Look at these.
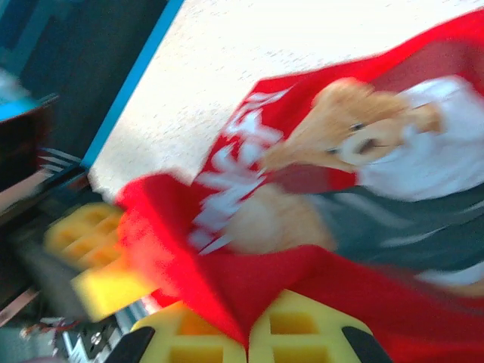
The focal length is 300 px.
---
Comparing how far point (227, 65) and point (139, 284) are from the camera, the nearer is point (139, 284).
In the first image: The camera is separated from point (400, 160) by 9 inches.
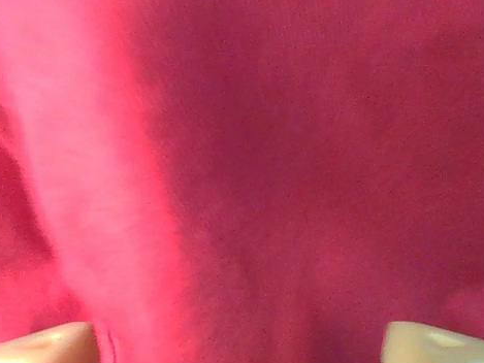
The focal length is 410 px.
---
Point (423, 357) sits 3 inches from the camera.
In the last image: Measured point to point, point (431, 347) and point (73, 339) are 3 inches apart.
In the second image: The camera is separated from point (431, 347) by 3 inches.
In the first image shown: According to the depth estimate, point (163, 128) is 20 inches from the camera.
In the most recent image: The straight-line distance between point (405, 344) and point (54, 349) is 3 inches.
